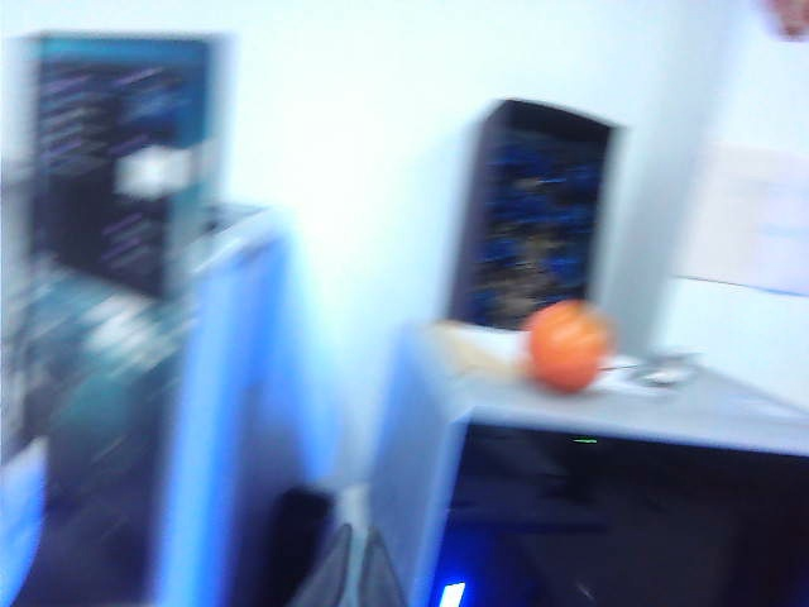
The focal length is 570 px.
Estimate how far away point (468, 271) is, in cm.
89.1
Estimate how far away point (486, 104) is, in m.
0.96
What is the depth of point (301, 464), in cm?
101.8
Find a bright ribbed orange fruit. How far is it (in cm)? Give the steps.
Position in the image: (569, 335)
Opposite edges: (568, 301), (573, 391)
Span in pixels = sqrt((573 - 568)^2 + (391 - 301)^2) = 90 px
True span ≈ 7.7 cm
Distance from the camera = focal length * true span / span in pixels = 570 * 7.7 / 90 = 48.8 cm
